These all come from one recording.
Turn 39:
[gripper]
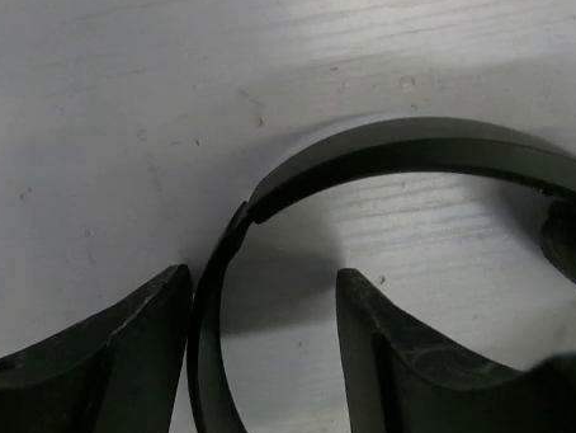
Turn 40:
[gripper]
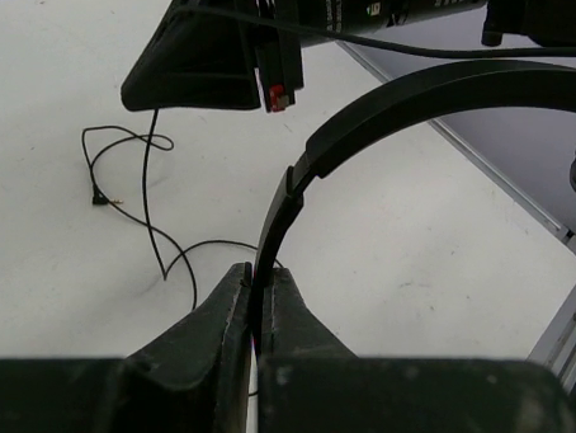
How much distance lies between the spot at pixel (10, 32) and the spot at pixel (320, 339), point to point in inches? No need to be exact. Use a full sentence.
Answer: Between the spot at pixel (10, 32) and the spot at pixel (320, 339), the distance is 24 in.
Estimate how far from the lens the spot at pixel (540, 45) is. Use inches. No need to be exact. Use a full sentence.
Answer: From the viewpoint of this photo, the spot at pixel (540, 45) is 9 in away.
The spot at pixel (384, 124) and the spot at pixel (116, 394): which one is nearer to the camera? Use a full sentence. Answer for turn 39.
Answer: The spot at pixel (384, 124) and the spot at pixel (116, 394) differ in depth, and the closer of them is the spot at pixel (116, 394).
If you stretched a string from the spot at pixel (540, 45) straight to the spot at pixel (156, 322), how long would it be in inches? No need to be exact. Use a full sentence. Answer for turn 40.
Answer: The real-world distance between the spot at pixel (540, 45) and the spot at pixel (156, 322) is approximately 14 in.
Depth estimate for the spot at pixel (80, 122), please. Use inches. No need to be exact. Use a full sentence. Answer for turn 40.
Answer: Measured from the camera, the spot at pixel (80, 122) is 20 in away.
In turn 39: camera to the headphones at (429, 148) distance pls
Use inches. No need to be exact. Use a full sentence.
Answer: Measured from the camera, the headphones at (429, 148) are 5 in away.
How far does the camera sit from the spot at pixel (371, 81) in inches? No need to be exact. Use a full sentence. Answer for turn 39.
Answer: Relative to the camera, the spot at pixel (371, 81) sits at a depth of 5 in.
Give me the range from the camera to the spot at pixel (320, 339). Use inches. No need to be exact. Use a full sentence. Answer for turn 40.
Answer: The distance from the camera to the spot at pixel (320, 339) is 4 in.
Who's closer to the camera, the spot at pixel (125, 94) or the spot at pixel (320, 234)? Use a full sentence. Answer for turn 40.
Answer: Of the two, the spot at pixel (125, 94) and the spot at pixel (320, 234), the one nearest the camera is the spot at pixel (125, 94).
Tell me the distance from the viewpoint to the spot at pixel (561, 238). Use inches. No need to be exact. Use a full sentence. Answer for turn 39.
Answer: From where the picture was taken, the spot at pixel (561, 238) is about 5 in away.
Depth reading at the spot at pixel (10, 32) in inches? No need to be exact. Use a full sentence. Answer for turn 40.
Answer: The range from the camera to the spot at pixel (10, 32) is 22 in.
